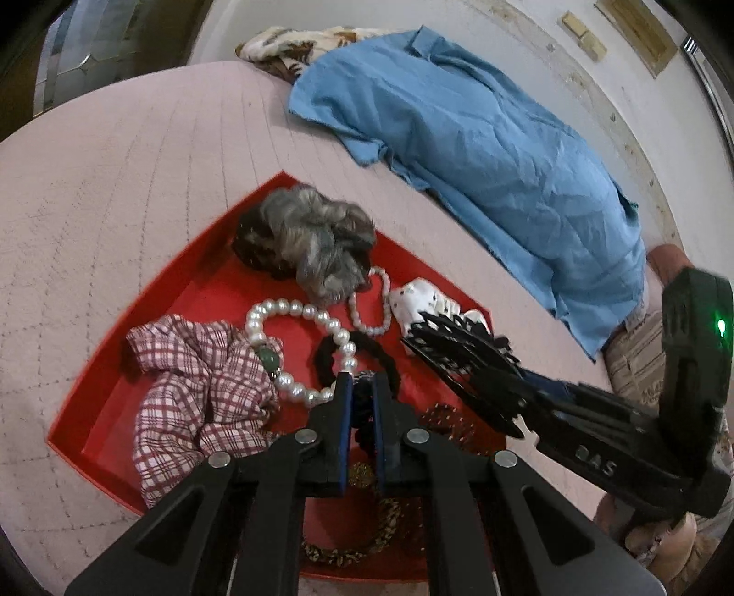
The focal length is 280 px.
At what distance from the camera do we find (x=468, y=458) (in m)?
0.071

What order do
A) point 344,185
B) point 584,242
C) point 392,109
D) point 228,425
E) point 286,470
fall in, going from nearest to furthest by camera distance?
point 286,470 → point 228,425 → point 344,185 → point 392,109 → point 584,242

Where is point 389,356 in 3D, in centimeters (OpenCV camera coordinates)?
(1.6, 3.3, 18.8)

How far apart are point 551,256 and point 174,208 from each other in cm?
63.9

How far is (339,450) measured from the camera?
2.99 inches

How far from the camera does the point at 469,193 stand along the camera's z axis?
0.471 m

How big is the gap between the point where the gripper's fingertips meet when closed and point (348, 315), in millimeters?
76

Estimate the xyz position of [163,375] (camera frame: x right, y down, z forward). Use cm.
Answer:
(-7.7, 2.6, 8.6)

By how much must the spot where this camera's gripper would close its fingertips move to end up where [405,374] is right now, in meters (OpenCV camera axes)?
(0.030, 0.014, 0.068)

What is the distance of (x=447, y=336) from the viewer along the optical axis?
6.64 inches

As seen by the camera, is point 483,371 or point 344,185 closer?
point 483,371

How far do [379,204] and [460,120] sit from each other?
0.278 metres

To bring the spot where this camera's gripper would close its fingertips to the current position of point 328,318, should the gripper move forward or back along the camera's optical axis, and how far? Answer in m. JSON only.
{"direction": "forward", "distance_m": 0.041}

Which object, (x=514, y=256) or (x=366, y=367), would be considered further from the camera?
(x=514, y=256)

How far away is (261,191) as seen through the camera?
0.180 metres

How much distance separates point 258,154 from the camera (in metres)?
0.266

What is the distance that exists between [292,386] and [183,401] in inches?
2.20

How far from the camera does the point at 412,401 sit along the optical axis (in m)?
0.188

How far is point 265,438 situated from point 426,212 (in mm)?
396

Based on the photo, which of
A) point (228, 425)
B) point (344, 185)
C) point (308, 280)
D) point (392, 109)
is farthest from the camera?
point (392, 109)

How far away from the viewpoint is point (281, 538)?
4.2cm

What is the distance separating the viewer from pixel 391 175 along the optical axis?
0.428m

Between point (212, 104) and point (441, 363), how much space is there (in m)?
0.437

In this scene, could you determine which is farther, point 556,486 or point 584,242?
point 584,242

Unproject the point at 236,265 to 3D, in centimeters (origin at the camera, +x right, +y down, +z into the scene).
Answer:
(-8.3, -2.7, 16.8)

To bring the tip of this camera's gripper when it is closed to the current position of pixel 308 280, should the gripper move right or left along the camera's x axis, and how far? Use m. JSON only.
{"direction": "left", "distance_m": 0.029}

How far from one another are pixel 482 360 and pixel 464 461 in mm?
100
